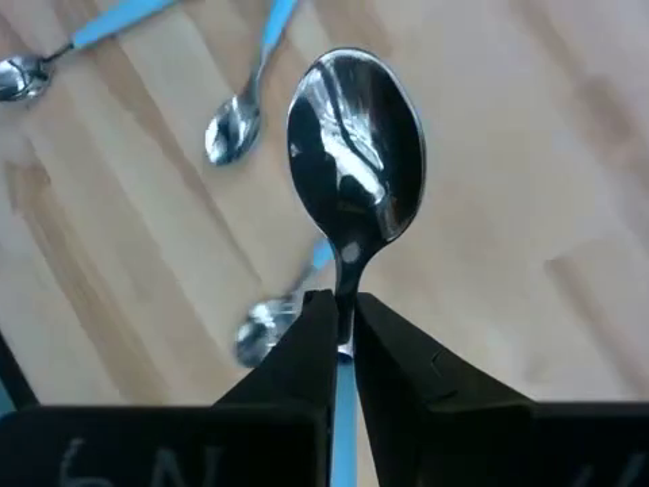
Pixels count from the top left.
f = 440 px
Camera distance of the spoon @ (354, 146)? 10.0 cm.
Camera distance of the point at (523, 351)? 22.1 cm.
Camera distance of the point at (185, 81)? 24.9 cm.
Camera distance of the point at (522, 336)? 22.0 cm.
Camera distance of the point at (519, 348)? 22.1 cm.
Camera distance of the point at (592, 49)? 20.3 cm.
